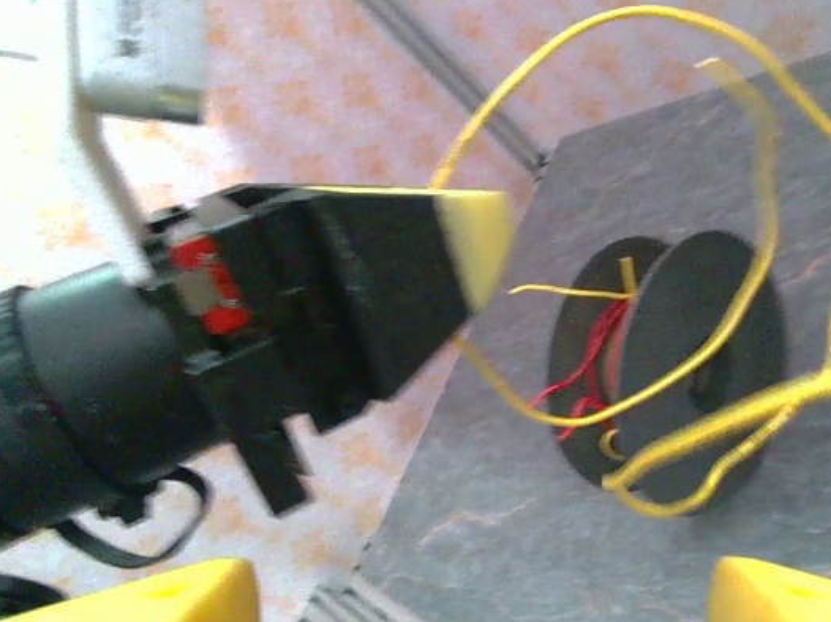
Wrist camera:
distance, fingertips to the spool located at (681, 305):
13.3 inches
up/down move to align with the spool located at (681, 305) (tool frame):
down: 2.9 inches
